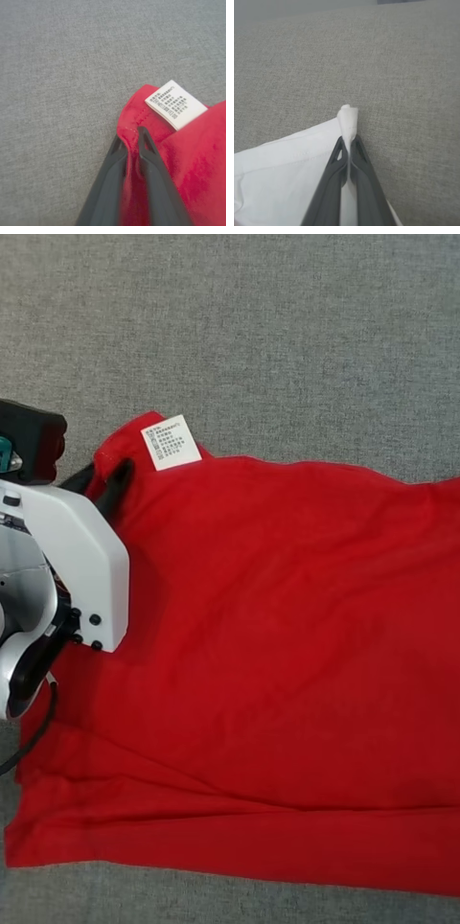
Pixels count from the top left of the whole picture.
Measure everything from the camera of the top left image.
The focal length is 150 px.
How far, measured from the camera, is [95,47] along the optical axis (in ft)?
0.44

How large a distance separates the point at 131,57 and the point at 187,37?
0.191 ft

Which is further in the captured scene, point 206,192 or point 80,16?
point 80,16

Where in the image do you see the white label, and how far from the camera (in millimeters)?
(175, 104), 99 millimeters

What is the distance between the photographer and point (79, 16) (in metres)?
0.15

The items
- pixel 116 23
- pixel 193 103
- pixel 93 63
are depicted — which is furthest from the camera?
pixel 116 23

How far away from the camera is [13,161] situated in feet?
0.33

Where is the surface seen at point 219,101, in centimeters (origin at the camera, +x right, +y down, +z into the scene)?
(8.0, -0.9, 10.6)

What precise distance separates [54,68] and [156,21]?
10.5 centimetres

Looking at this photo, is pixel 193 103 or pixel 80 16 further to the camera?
pixel 80 16

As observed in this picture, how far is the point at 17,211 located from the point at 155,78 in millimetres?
122

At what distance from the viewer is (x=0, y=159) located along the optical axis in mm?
100

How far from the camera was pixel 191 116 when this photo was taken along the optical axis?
0.10m

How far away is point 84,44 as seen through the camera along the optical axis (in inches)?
5.33

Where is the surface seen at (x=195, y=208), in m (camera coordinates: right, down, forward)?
(0.045, 0.052, 0.075)

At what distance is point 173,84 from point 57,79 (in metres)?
0.09

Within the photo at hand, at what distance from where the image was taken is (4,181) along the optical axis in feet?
0.31

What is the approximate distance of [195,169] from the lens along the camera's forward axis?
83mm
